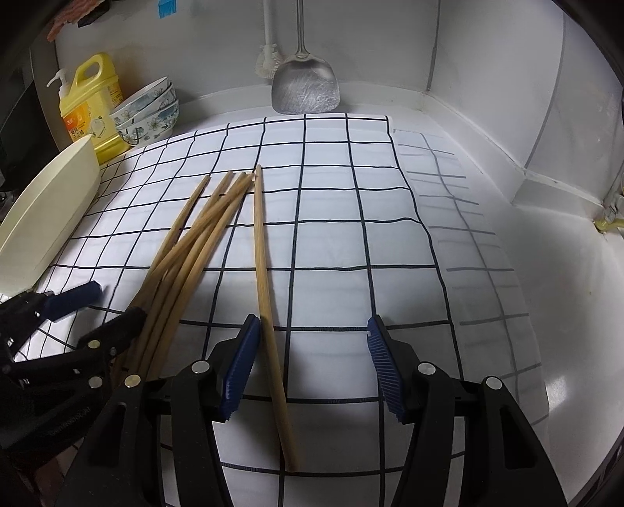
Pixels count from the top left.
| the surface at x=506, y=295 depth estimate | 13 cm. |
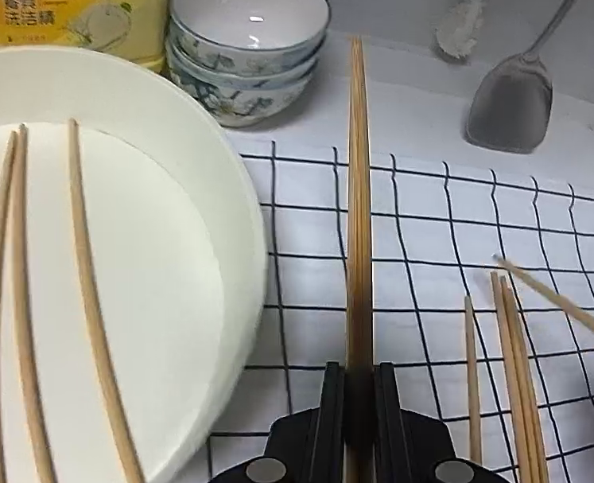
| the surface at x=172, y=11 depth estimate | 31 cm. |
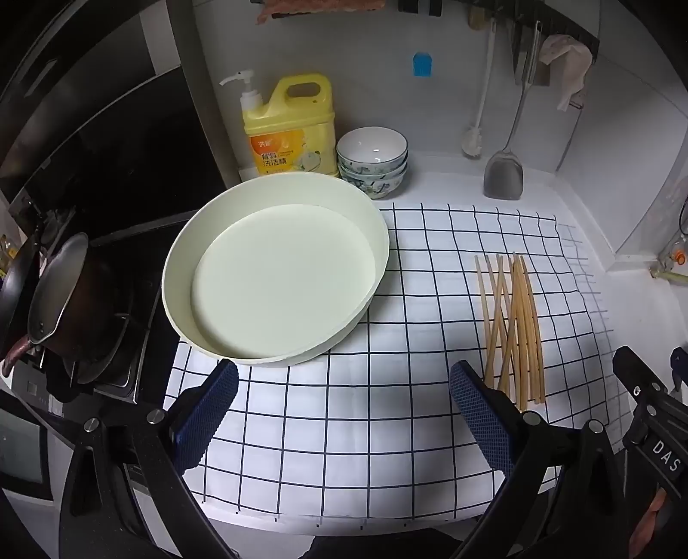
| the surface at x=416, y=82 depth estimate | 34 cm. |
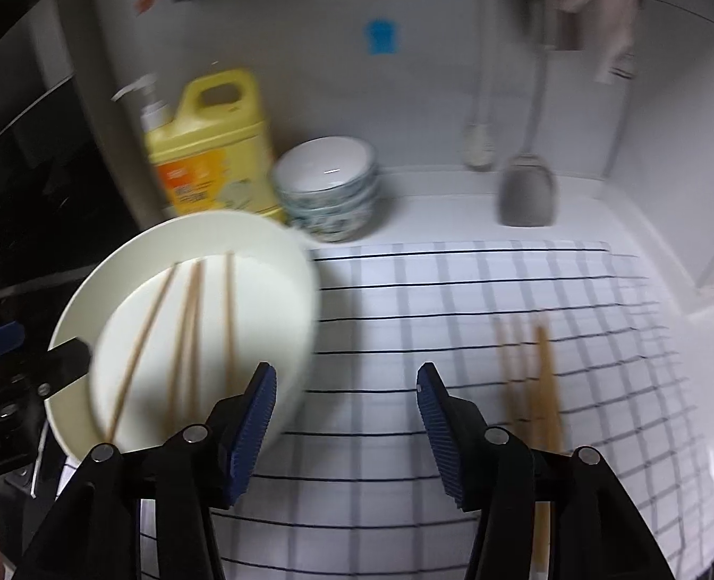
| the surface at x=433, y=106 depth estimate | 37 cm. |
